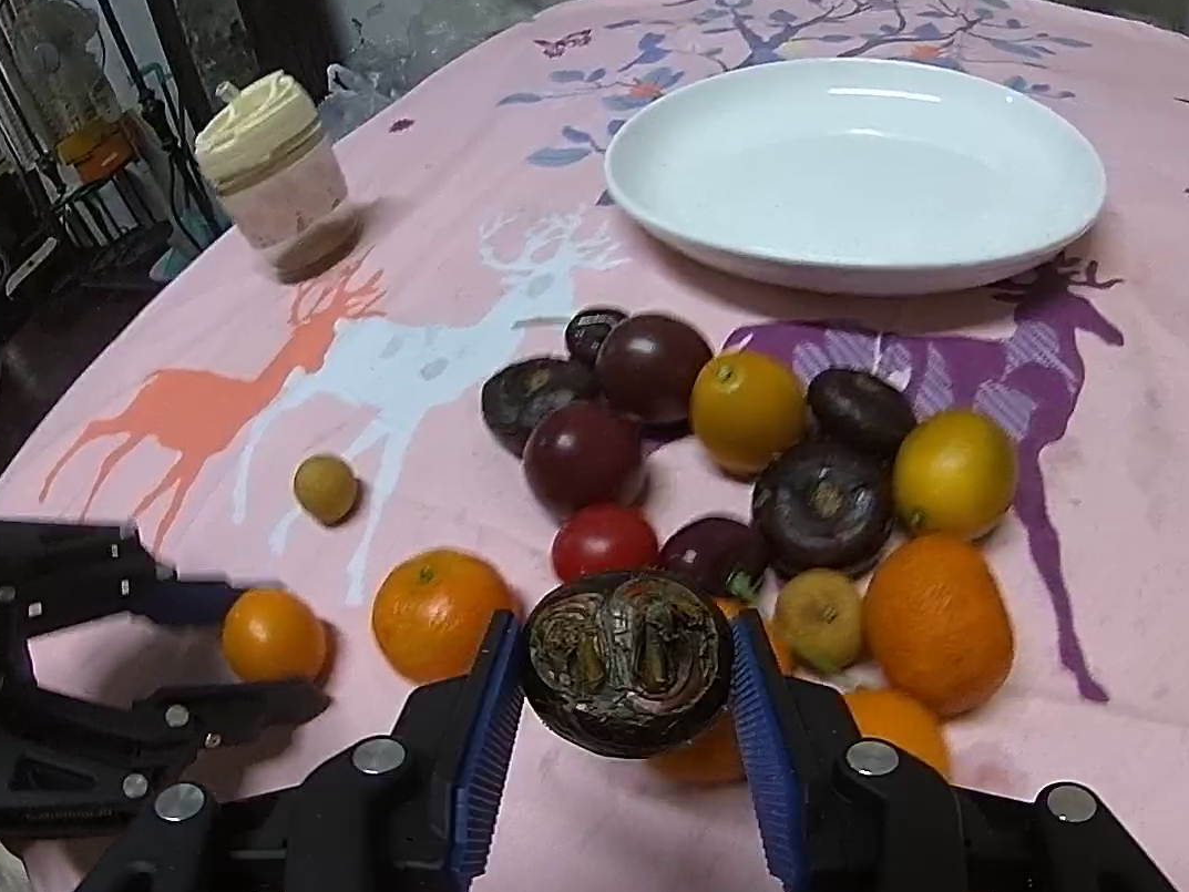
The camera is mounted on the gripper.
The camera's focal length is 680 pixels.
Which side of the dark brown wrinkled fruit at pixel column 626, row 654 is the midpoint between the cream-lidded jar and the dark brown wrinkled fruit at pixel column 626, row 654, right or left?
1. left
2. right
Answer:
1. left
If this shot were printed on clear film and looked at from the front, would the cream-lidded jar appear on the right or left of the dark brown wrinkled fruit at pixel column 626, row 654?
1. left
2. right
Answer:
1. left
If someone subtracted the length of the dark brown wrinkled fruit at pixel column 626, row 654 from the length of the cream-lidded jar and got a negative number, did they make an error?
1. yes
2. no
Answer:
1. yes
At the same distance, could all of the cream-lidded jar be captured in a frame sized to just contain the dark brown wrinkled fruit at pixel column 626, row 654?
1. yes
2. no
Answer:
2. no
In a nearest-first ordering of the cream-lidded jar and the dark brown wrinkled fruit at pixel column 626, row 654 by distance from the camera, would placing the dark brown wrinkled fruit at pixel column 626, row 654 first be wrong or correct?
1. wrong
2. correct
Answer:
2. correct
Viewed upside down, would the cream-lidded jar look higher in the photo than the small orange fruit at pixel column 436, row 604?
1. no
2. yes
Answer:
1. no
